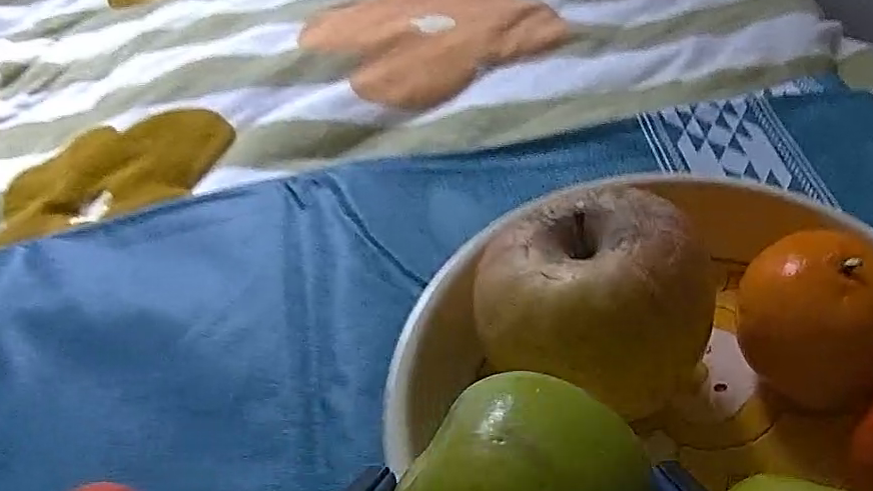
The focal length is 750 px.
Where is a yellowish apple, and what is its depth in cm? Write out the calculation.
Pixel: (588, 289)
Edge pixels: (483, 250), (711, 330)
Span in the image = √((711 − 483)² + (330 − 250)²) = 242 px
True span ≈ 7.2 cm
Distance = focal length × true span / span in the image = 750 × 7.2 / 242 = 22.3 cm
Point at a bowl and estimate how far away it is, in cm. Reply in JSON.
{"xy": [405, 365], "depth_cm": 22.0}
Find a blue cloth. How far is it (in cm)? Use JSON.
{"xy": [138, 319], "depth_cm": 27.6}
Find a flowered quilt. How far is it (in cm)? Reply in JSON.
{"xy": [337, 19], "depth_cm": 79.8}
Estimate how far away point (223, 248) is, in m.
0.301
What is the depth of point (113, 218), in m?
0.317
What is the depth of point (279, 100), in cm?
69.7
